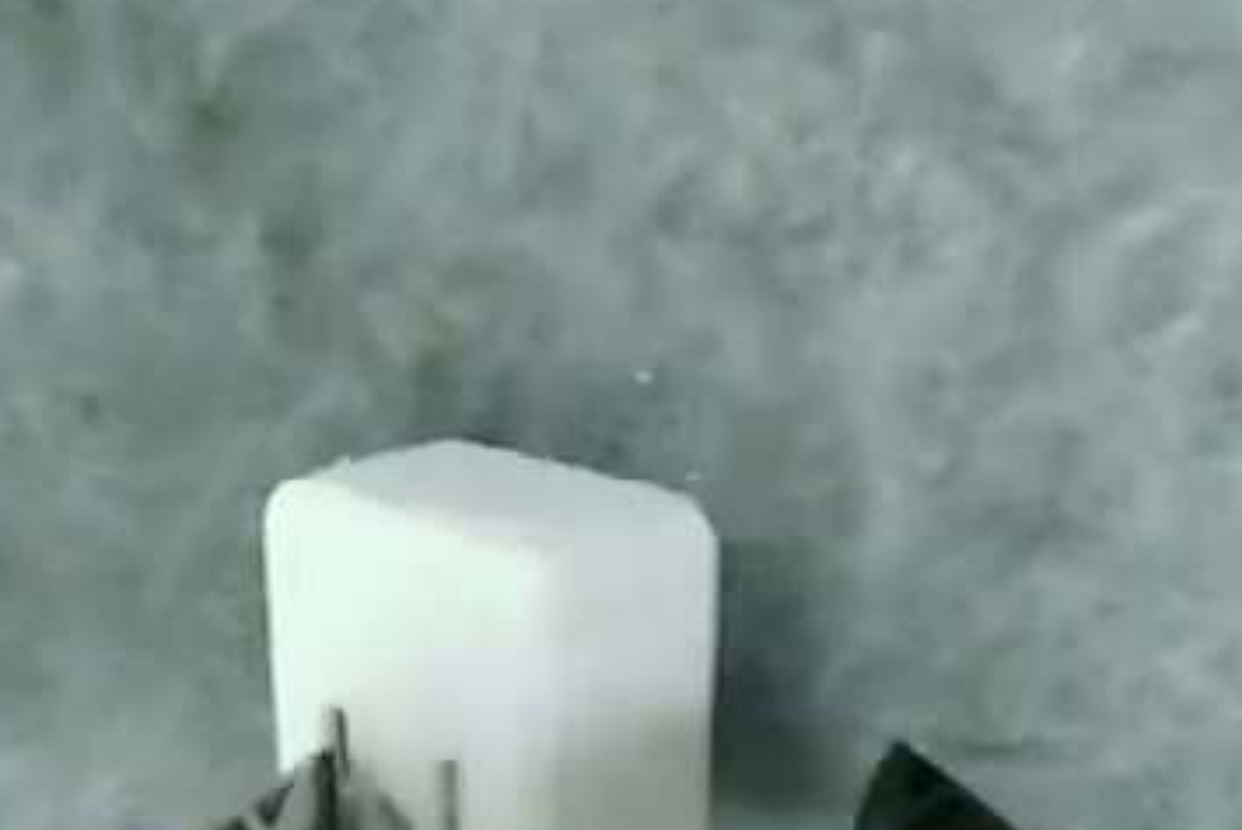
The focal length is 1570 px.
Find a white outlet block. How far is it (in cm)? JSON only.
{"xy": [488, 782], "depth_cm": 10.6}
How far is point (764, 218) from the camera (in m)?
0.118
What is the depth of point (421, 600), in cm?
10.7
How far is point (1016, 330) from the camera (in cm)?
11.7
